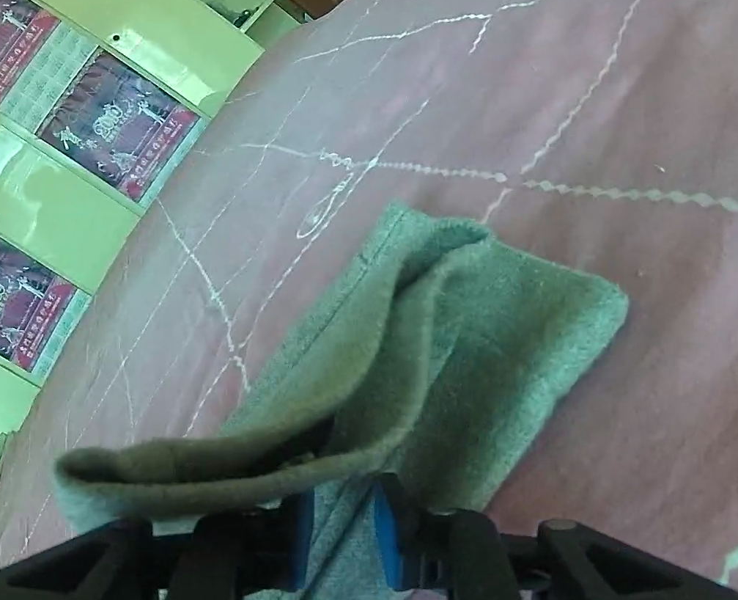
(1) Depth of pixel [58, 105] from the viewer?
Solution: Around 5.1 feet.
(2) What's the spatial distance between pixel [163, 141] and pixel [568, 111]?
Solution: Around 6.0 feet.
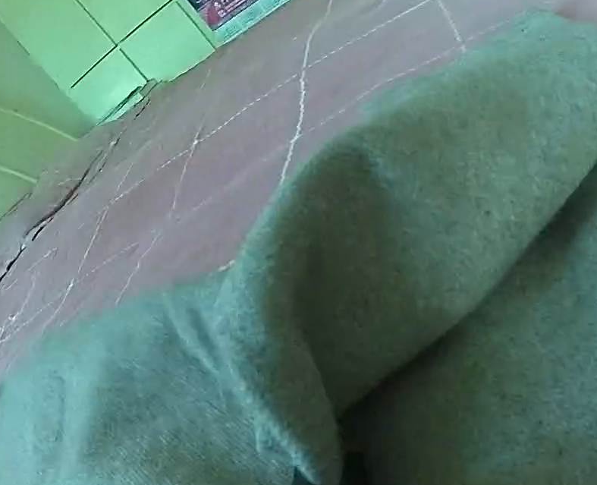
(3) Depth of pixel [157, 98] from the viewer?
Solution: Around 4.3 feet.
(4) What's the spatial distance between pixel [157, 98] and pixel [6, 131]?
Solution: Around 2.1 feet.
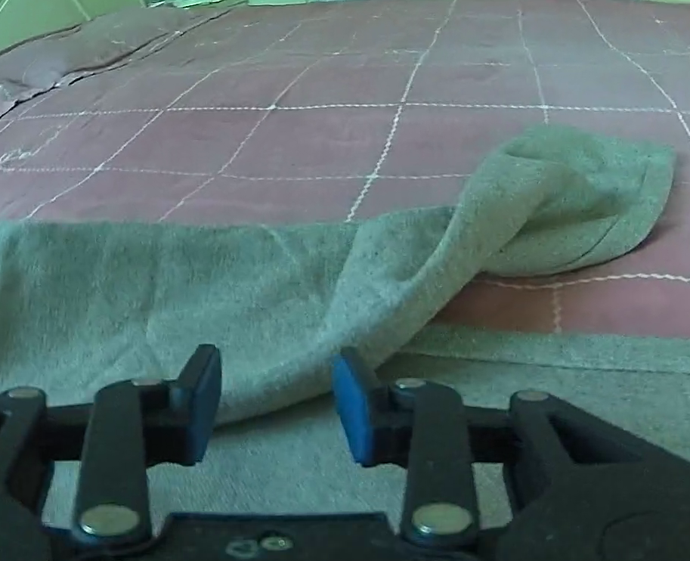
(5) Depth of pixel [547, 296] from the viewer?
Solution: Around 0.9 feet.
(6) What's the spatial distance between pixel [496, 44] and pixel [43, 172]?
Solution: Around 2.1 feet.
